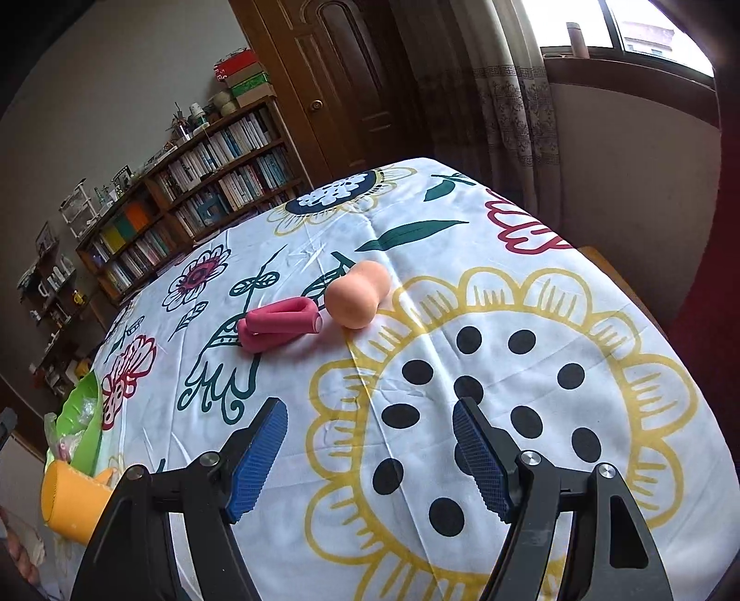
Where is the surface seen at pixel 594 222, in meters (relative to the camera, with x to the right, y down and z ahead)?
(0.895, -0.415, 0.833)

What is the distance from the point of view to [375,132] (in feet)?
4.726

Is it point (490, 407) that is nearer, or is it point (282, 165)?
point (490, 407)

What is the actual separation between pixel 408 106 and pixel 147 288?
1691 mm

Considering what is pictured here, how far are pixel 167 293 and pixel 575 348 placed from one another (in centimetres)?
54.6

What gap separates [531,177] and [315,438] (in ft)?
4.128

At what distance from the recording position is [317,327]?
19.4 centimetres

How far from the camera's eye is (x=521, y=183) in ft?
3.305

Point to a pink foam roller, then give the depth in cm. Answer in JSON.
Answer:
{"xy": [282, 326], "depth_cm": 20.0}

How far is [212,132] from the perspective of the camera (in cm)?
106.7

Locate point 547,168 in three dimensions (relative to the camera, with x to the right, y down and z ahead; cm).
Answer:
(73.8, -65.8, 89.5)

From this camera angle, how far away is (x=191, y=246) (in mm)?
1403

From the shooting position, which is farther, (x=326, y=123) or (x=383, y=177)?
(x=326, y=123)

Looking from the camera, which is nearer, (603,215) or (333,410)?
(333,410)

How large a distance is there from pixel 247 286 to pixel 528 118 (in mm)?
1186

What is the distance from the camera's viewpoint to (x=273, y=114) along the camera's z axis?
1079 millimetres

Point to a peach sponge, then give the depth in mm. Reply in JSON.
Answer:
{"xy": [356, 301], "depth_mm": 186}

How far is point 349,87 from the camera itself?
122.6 cm

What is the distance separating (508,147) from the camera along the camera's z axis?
3.158 feet
